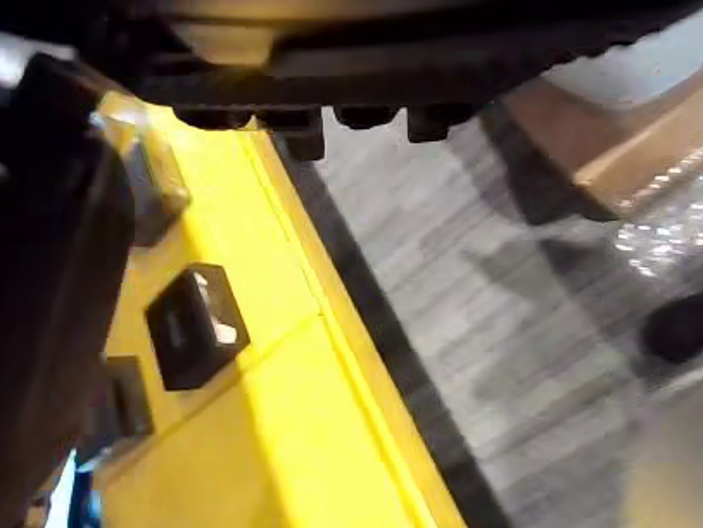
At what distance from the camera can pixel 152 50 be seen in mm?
58

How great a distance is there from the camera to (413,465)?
1.691 feet

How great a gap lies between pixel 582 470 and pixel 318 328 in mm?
331

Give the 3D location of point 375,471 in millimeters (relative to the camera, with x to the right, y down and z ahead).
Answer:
(21, 194, 513)

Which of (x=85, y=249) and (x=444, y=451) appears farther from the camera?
(x=444, y=451)

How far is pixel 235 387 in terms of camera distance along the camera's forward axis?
619 millimetres

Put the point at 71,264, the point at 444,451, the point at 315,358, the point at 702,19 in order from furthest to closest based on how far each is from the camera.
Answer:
1. the point at 444,451
2. the point at 315,358
3. the point at 702,19
4. the point at 71,264

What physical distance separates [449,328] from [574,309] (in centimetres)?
15.1

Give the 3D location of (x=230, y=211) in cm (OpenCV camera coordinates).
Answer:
(-15.3, -6.5, 64.8)

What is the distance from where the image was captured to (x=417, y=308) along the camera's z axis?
0.752 meters

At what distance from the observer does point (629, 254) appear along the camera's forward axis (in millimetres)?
619

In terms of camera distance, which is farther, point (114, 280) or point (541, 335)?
point (541, 335)

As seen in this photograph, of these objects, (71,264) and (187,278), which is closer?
(71,264)

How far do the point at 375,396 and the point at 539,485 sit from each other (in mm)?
254

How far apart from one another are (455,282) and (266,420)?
307 millimetres

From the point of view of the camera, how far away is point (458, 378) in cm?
71.3

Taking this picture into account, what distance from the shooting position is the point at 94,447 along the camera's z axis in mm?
743

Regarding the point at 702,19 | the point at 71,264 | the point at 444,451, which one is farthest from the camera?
the point at 444,451

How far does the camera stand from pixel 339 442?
0.536 metres

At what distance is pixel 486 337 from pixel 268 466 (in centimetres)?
31.1

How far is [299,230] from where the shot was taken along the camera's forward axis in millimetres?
599

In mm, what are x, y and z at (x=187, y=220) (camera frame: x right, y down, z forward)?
(-223, -58, 692)

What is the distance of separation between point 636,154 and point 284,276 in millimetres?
357
